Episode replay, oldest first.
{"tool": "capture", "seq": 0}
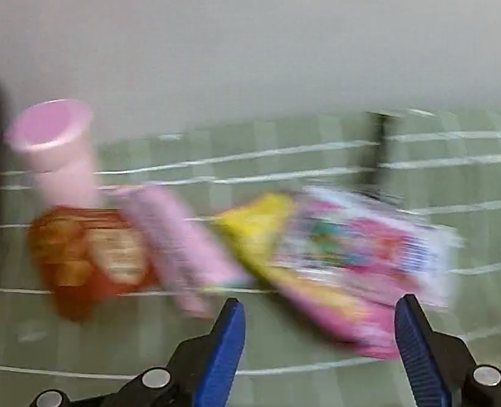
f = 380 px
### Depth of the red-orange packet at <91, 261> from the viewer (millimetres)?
The red-orange packet at <91, 261> sits about 192 mm away.

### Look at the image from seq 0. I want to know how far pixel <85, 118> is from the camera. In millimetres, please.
Somewhere near 209 mm.

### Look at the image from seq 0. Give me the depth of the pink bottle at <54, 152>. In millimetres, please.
The depth is 197 mm.

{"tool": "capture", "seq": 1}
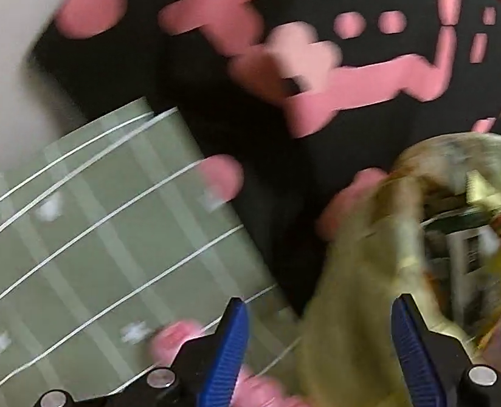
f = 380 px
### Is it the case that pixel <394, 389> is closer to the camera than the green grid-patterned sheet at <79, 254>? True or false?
true

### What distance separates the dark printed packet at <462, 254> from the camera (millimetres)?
That's 227 mm.

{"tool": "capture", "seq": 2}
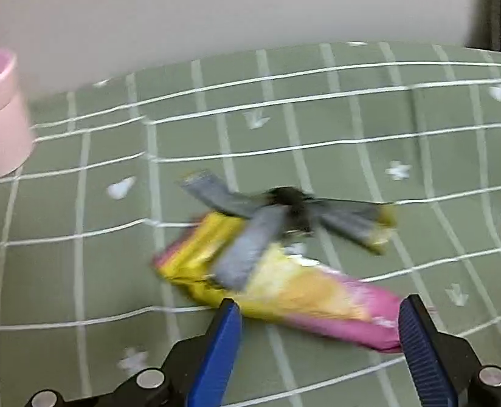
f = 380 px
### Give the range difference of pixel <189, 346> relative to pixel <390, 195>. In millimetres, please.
Close to -150 mm.

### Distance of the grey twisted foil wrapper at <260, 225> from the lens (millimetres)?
182 mm, roughly.

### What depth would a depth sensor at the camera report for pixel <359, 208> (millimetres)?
Maybe 226 mm.

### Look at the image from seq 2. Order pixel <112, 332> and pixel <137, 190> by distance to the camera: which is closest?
Pixel <112, 332>, I think.

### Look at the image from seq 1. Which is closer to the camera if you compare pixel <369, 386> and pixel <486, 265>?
That would be pixel <369, 386>.

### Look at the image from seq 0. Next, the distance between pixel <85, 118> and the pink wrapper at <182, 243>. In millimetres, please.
Roughly 98 mm in a straight line.

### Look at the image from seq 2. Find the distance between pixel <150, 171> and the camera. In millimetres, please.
224 mm or so.

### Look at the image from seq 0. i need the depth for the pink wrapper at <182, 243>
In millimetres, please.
Depth: 199 mm.

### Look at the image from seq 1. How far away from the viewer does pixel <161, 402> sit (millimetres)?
That's 69 mm.

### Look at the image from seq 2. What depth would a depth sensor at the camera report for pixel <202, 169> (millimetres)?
Around 233 mm.

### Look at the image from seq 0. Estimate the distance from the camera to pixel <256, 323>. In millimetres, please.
201 mm, roughly.

